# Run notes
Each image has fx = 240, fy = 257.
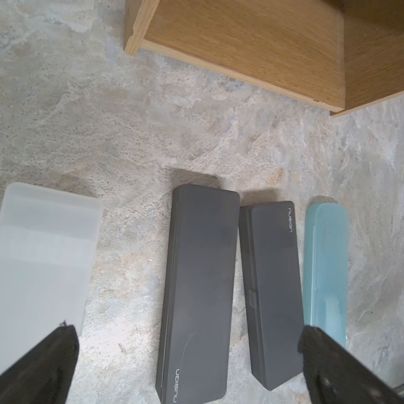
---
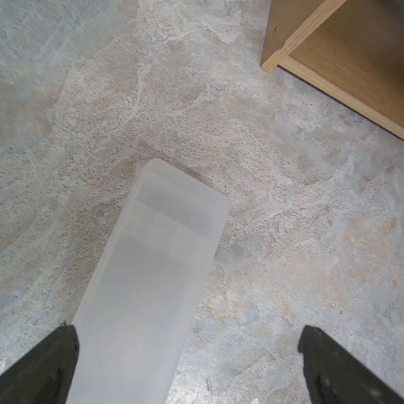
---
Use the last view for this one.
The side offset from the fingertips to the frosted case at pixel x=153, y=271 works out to 1.0 inches to the left.
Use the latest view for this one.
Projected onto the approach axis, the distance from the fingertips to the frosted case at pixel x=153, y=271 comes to 2.1 inches.
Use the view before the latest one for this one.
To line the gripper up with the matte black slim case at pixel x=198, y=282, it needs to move 0.2 inches to the right.
